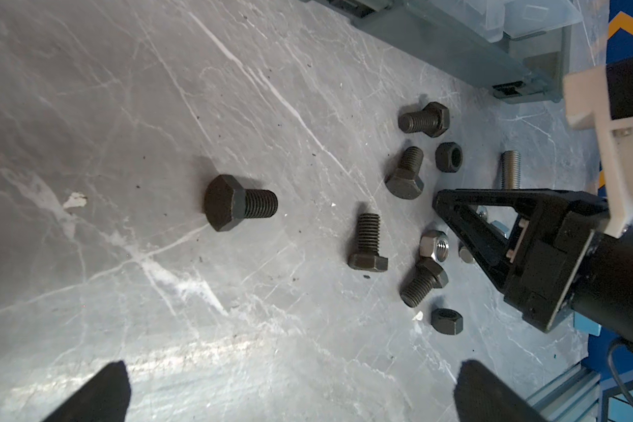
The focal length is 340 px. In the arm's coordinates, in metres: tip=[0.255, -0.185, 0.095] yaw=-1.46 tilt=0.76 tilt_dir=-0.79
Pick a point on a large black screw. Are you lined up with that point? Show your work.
Large black screw: pixel (430, 274)
Spot straight below the gripper: (184, 299)
Offset right in the picture ≈ 0.179 m
Offset up in the picture ≈ -0.014 m (measured parallel to the ground, though from here the point appears above the landing spot)
Picture right, in the arm's axes = (cos(yaw), sin(yaw)) = (cos(-1.46), sin(-1.46)) = (0.111, -0.994)
Picture up, in the arm's axes = (-sin(yaw), cos(yaw)) = (0.994, 0.111)
Move = offset right × picture right + offset up × picture up = 0.179 × (0.111, -0.994) + (-0.014) × (0.994, 0.111) = (0.006, -0.179) m
Goal = tip + move = (0.255, -0.185) + (0.006, -0.179) = (0.261, -0.364) m
Distance to move = √(0.006² + (-0.179)²) = 0.179 m
Lined up (within 0.02 m)? 0.179 ≥ 0.02, so no
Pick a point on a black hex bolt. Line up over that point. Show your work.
Black hex bolt: pixel (233, 203)
Spot straight below the gripper: (184, 299)
Offset right in the picture ≈ 0.014 m
Offset up in the picture ≈ 0.043 m
Picture right, in the arm's axes = (cos(yaw), sin(yaw)) = (cos(-1.46), sin(-1.46)) = (0.111, -0.994)
Picture up, in the arm's axes = (-sin(yaw), cos(yaw)) = (0.994, 0.111)
Move = offset right × picture right + offset up × picture up = 0.014 × (0.111, -0.994) + 0.043 × (0.994, 0.111) = (0.044, -0.009) m
Goal = tip + move = (0.255, -0.185) + (0.044, -0.009) = (0.299, -0.194) m
Distance to move = √(0.044² + (-0.009)²) = 0.045 m
Lined up to begin with (within 0.02 m)? 0.045 ≥ 0.02, so no
